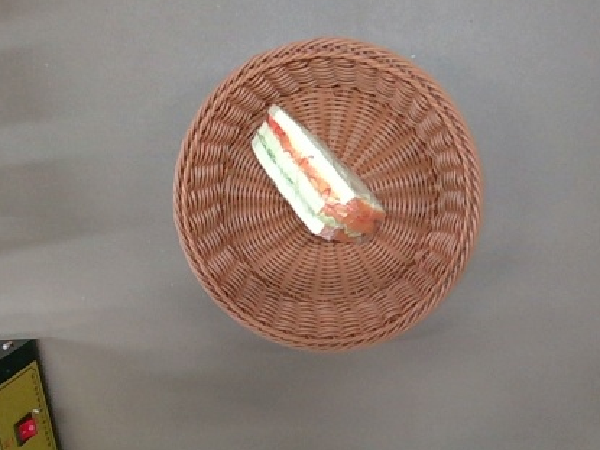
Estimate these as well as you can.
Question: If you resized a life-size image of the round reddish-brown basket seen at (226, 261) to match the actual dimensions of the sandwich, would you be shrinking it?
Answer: yes

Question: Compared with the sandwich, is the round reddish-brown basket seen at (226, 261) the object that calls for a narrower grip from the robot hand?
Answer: no

